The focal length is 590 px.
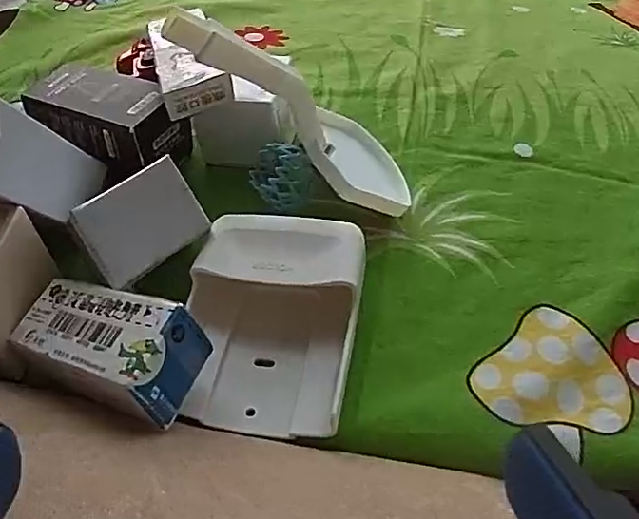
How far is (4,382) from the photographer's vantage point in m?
0.201

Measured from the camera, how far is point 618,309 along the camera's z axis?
220mm

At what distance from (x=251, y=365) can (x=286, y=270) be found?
0.123 feet

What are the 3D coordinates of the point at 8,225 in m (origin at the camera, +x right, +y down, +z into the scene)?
(-0.115, -0.012, 0.195)

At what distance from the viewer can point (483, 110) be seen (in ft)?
1.003

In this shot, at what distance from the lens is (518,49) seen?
1.140 ft

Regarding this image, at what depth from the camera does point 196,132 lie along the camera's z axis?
0.269 m

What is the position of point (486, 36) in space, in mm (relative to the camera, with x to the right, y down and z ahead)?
(113, -146, 358)

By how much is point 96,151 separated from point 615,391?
0.252m

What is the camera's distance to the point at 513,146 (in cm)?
28.5

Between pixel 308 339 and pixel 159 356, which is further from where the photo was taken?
pixel 308 339

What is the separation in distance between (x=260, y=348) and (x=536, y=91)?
223mm

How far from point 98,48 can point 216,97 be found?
0.186m

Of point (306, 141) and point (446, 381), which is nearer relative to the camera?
point (446, 381)

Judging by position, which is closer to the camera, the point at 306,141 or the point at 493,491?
the point at 493,491

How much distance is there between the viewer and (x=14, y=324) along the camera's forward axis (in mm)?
201

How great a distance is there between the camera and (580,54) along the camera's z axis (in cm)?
34.4

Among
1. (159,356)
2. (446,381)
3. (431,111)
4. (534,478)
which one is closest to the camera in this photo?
(534,478)

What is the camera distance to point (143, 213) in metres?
0.210

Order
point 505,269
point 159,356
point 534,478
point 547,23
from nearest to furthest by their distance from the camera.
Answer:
point 534,478, point 159,356, point 505,269, point 547,23

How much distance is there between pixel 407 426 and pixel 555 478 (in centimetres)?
10.8

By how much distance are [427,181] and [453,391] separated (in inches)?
4.25

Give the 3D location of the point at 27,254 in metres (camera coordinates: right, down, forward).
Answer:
(-0.113, -0.002, 0.207)
